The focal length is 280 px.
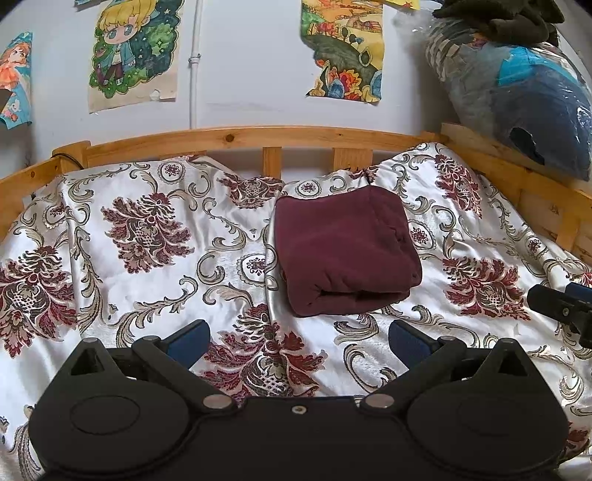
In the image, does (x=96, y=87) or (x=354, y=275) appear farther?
(x=96, y=87)

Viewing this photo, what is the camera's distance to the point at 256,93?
63.9 centimetres

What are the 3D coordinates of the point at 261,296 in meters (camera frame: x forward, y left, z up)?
(0.378, 0.052, -0.058)

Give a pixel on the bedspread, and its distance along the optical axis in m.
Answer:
(148, 229), 0.410 m

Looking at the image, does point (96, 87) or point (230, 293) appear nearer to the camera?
point (230, 293)

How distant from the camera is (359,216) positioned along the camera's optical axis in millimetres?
456

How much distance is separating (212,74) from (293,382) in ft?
2.342

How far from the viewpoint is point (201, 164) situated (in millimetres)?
600

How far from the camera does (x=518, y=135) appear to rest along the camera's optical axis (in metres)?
0.430

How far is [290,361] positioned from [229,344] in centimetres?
7.3

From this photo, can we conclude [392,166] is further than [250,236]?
Yes

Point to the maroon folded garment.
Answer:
(346,255)

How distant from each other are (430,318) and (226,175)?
1.738ft

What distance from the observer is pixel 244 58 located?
583 millimetres

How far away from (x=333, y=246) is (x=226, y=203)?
297 mm

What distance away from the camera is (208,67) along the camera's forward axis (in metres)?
0.569

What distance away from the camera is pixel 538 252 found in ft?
1.193

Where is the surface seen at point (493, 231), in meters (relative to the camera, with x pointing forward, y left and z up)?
(0.510, -0.433, 0.053)

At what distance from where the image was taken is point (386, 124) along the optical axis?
0.769m
